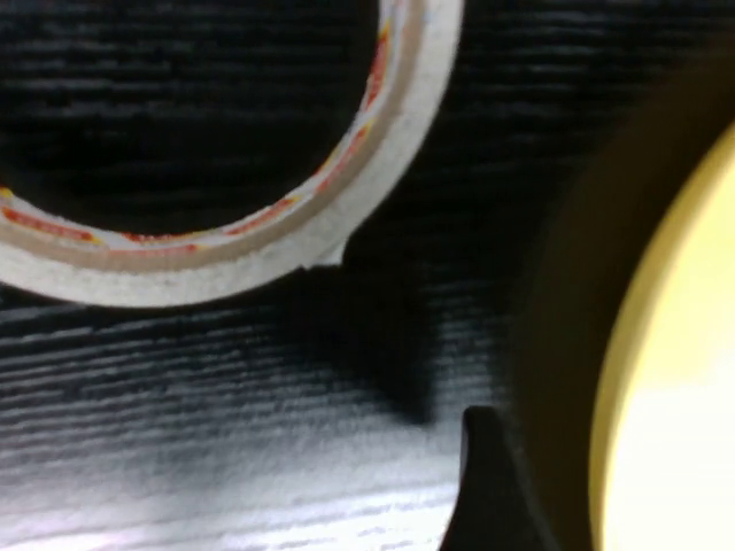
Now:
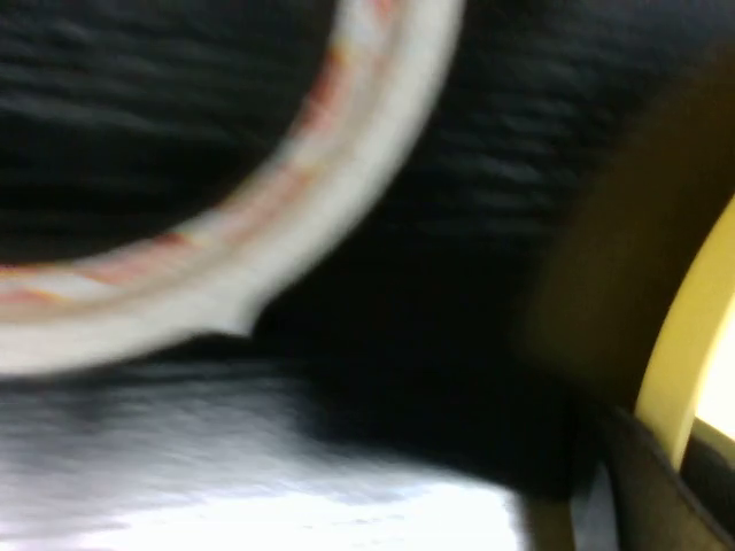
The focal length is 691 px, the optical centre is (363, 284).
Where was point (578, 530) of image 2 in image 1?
on the gripper
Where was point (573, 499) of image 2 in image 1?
on the gripper
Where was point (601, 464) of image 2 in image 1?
on the gripper
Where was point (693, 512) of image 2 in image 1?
on the gripper
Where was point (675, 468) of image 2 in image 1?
on the gripper
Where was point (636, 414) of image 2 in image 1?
on the gripper
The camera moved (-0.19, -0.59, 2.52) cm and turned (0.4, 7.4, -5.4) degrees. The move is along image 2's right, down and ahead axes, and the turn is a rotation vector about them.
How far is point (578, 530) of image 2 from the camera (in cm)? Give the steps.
Same point in image 1: it moves with the camera, so can't triangulate
Depth by eye ≈ 11.0 cm
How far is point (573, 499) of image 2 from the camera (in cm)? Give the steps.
Same point in image 1: it moves with the camera, so can't triangulate
Depth by eye ≈ 11.5 cm
